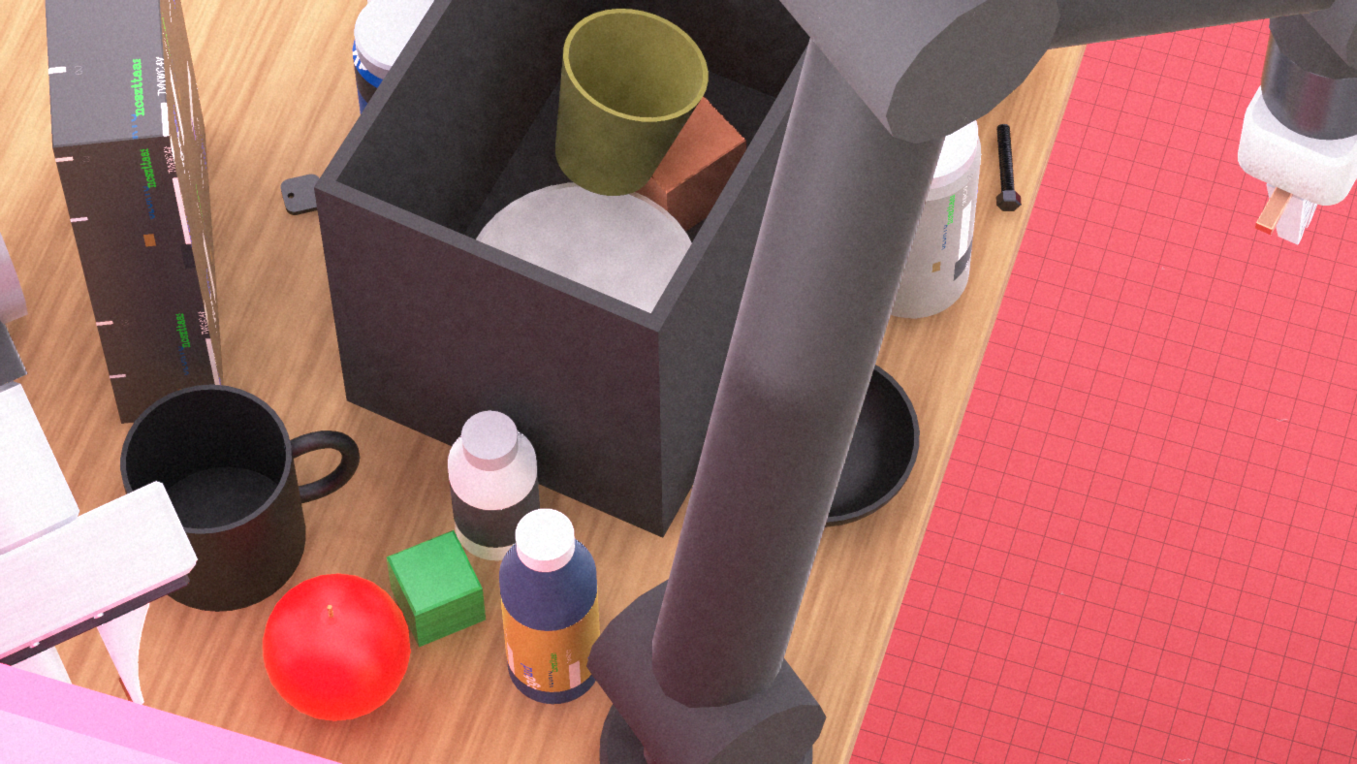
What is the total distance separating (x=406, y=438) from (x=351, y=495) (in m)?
0.047

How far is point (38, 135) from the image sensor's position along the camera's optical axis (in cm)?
241.2

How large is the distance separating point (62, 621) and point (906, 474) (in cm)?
51.2

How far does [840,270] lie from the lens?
5.828 feet

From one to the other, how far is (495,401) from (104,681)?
0.262 meters

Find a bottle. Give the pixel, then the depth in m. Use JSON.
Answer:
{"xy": [491, 484], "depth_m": 2.202}

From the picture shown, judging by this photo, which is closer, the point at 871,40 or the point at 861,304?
the point at 871,40

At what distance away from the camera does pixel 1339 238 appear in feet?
10.416

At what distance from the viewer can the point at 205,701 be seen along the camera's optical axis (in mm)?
2223

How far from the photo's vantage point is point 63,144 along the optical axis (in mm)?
2071

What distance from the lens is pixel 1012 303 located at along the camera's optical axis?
314.7 cm

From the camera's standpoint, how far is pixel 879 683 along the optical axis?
9.789 ft

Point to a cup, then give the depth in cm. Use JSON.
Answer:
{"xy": [624, 98], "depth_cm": 232.6}

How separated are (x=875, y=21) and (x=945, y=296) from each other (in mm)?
700

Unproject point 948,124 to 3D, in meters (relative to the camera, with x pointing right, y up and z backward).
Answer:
(0.111, 0.106, -1.684)

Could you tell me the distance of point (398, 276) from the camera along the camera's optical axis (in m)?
2.166

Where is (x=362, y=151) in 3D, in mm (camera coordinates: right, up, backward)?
(-166, 121, -2151)

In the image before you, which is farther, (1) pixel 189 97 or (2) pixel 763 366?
(1) pixel 189 97

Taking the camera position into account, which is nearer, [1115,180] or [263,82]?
[263,82]
